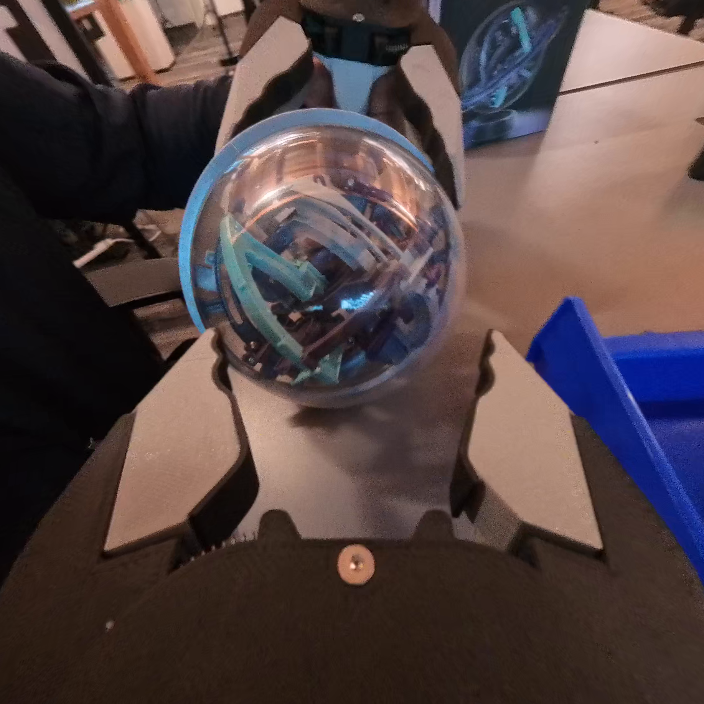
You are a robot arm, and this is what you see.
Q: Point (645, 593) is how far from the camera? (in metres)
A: 0.050 m.
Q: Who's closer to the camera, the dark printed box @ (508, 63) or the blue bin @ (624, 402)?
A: The blue bin.
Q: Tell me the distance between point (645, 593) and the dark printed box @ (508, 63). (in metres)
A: 0.501 m.
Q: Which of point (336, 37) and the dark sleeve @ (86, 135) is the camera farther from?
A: The dark sleeve @ (86, 135).
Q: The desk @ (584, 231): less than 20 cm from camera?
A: No.
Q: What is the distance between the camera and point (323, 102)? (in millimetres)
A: 206 mm.
